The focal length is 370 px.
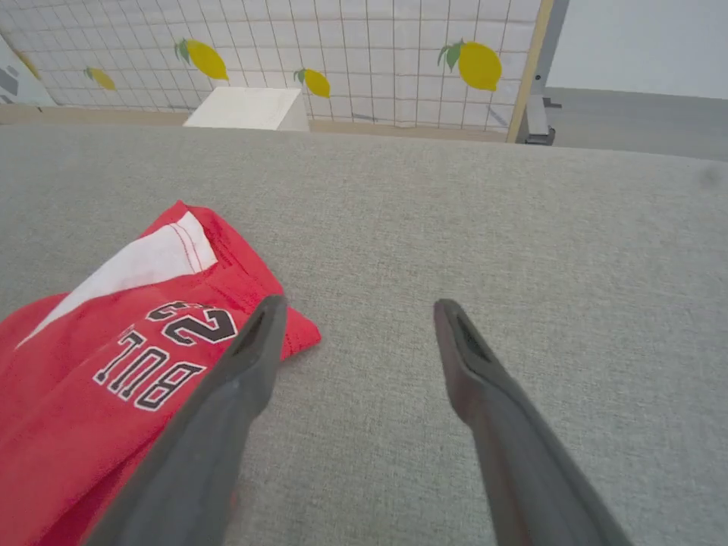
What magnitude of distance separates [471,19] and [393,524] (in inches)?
29.34

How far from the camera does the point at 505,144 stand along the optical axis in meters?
0.327

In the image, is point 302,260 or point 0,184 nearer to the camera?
point 302,260

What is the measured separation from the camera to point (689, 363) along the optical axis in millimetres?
195

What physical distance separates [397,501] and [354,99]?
80.7cm

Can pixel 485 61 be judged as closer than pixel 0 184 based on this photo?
No

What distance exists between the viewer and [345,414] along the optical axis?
187mm

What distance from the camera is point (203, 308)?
18.4 centimetres

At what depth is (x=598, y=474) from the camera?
0.548 feet

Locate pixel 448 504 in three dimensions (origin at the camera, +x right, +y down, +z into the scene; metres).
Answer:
(0.037, 0.100, 0.164)

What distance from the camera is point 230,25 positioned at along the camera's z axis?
739 millimetres

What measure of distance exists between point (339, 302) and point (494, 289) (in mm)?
92

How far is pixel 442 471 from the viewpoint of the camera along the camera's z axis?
0.171 meters

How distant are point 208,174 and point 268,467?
0.240 metres

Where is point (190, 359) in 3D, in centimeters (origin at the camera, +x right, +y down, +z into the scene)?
(-7.5, 3.7, 15.9)

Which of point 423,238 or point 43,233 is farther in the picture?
point 43,233

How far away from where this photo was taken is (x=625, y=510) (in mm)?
159

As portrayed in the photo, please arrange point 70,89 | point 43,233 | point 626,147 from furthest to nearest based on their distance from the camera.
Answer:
point 70,89 → point 626,147 → point 43,233

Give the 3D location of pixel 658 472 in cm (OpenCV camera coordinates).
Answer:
(12.9, 8.8, 16.6)

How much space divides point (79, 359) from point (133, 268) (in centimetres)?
6.3

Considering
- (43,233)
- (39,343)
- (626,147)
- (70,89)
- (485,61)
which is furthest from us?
(70,89)

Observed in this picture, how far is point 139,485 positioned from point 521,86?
82.9 centimetres

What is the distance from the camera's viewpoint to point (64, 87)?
0.963m
